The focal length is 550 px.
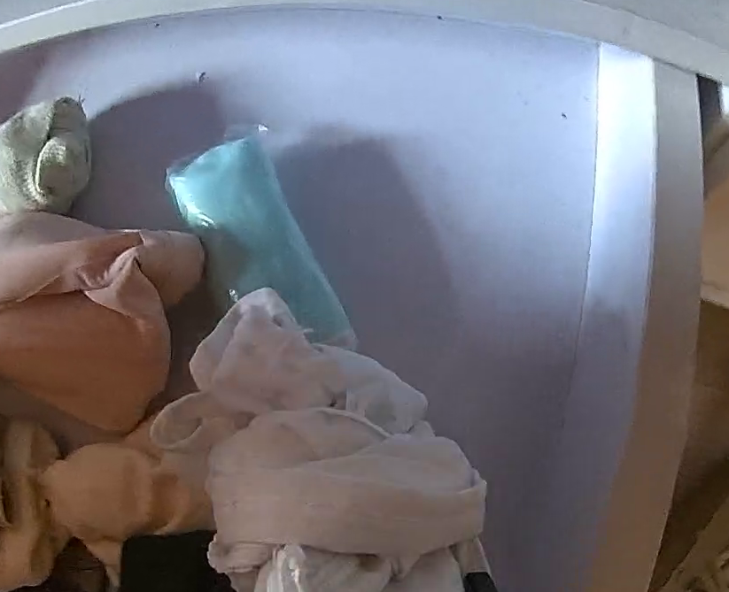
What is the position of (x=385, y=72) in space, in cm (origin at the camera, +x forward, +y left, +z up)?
(24.8, -1.0, 10.9)

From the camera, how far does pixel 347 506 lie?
0.086 m

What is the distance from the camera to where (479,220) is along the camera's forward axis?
0.223 m

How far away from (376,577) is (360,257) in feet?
0.511

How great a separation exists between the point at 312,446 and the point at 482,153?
0.570 feet

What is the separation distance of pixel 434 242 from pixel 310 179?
61 millimetres

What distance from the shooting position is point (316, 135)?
0.243 metres

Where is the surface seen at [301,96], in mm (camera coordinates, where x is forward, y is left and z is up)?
(250, 29, 97)

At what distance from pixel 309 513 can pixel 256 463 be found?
15 mm

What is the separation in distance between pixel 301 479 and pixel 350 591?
0.069ft

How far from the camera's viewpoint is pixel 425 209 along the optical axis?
0.746 feet

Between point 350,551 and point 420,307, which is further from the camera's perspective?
point 420,307

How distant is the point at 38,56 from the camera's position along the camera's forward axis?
29.2cm

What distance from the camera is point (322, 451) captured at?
95 millimetres

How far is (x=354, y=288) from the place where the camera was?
22.2 cm

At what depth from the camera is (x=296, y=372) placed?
0.112 m

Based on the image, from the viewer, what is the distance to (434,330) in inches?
8.43

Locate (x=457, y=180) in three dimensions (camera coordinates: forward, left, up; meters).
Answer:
(0.229, -0.039, 0.051)

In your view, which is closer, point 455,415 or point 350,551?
point 350,551

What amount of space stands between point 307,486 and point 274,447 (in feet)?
0.038
